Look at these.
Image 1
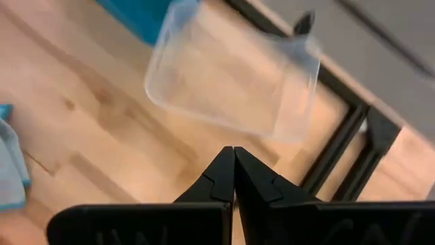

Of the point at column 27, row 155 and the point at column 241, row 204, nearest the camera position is the point at column 241, row 204.
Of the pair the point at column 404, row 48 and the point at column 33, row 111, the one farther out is the point at column 404, row 48.
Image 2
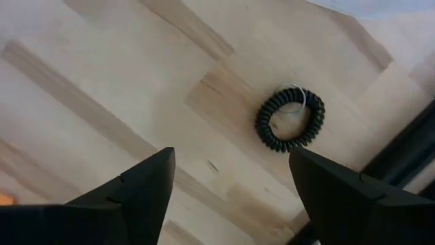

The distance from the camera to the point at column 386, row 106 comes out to 172mm.
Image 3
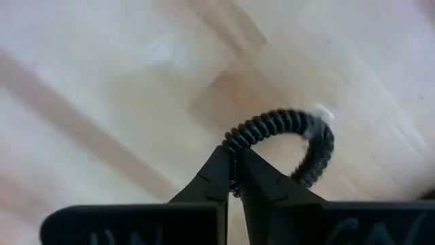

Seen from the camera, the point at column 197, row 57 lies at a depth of 114mm.
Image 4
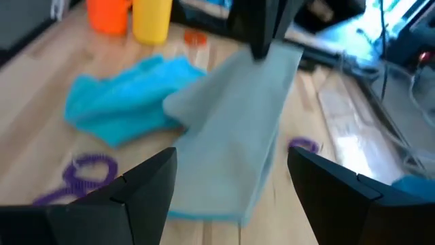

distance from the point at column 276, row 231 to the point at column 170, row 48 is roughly 391mm
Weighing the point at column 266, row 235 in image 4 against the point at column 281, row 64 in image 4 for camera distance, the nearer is the point at column 281, row 64 in image 4.
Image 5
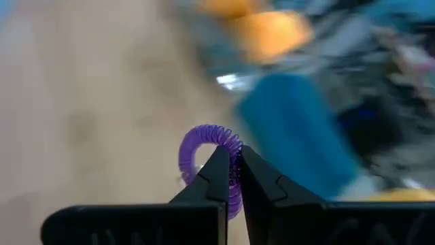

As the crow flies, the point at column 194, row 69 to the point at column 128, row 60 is 94mm.
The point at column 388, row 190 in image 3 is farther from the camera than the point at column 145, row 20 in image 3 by 34mm.
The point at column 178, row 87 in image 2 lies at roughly 170mm from the camera.
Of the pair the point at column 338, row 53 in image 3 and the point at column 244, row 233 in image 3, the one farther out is the point at column 244, row 233 in image 3.
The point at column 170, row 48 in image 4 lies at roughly 471mm from the camera.
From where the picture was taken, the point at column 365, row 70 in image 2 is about 168mm away.
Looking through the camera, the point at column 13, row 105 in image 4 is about 289mm away.
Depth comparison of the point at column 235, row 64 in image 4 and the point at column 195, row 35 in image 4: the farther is the point at column 195, row 35 in image 4.
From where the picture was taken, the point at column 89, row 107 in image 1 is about 310mm away.
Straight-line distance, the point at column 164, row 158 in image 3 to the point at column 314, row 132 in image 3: 89mm.
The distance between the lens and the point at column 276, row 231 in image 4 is 279mm.
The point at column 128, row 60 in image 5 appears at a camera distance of 264mm.
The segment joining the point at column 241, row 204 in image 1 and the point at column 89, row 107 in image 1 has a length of 295mm.
